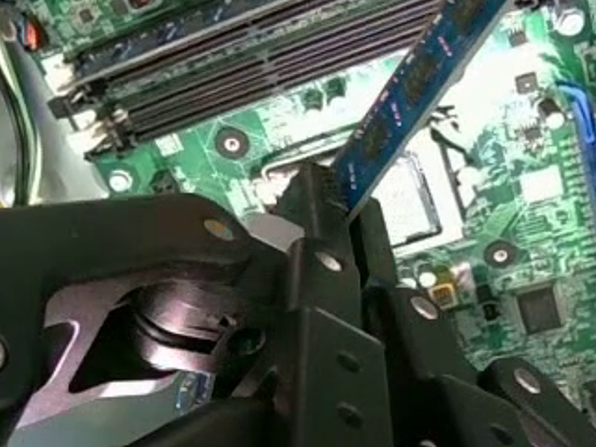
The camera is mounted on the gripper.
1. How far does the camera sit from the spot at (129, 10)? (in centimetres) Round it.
About 23 cm from the camera.
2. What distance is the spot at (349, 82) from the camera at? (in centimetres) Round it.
The camera is 24 cm from the spot at (349, 82).
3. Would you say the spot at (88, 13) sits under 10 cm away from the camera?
No.
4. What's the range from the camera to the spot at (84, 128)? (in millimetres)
About 236 mm.
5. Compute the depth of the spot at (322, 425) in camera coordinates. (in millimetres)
That's 80 mm.
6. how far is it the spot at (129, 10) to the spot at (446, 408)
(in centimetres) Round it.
About 18 cm, straight-line.
